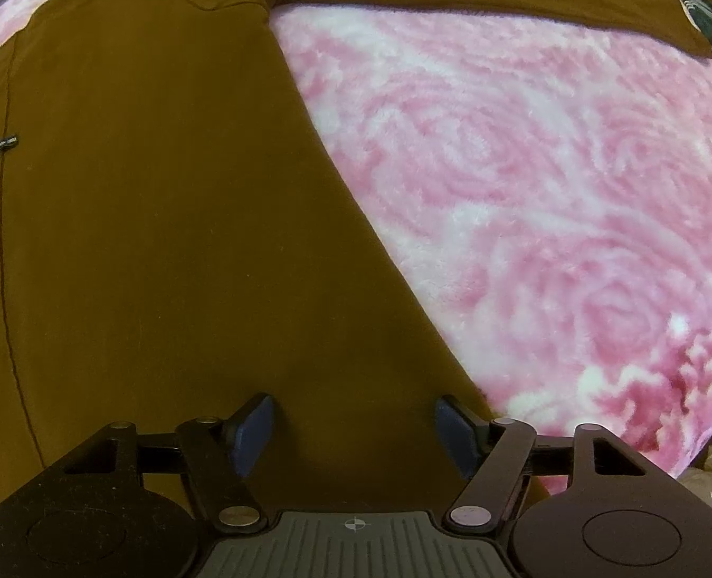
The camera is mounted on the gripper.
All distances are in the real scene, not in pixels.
The segment joining the spot at column 393, row 37 and the spot at column 563, row 208 has a length of 183 millimetres.
The distance from the camera to the spot at column 619, row 329 is 207 millimetres.
As the crow flies, the spot at column 520, row 188 to the spot at column 619, row 329 is 110 millimetres.
The actual distance between the spot at column 503, row 287 and the spot at column 392, row 61 is close to 182 millimetres.
